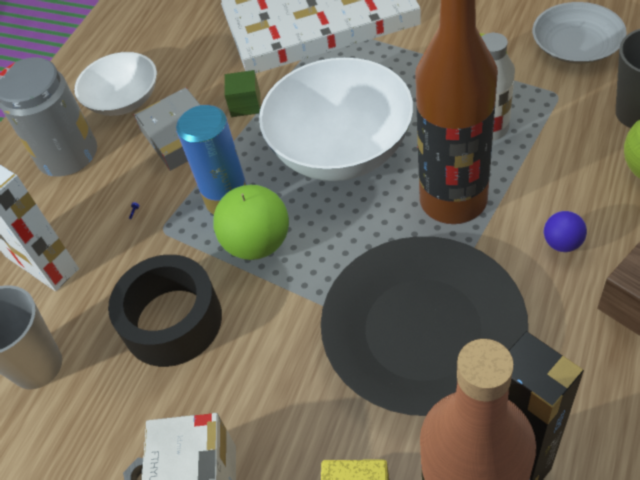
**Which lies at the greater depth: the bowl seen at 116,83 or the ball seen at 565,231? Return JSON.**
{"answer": "bowl"}

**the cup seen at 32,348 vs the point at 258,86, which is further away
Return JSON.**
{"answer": "point at 258,86"}

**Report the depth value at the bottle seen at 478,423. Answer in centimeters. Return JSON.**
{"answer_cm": 46.1}

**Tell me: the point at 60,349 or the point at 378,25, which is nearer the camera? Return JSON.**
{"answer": "point at 60,349"}

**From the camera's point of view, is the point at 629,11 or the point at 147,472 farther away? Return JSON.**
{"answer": "point at 629,11"}

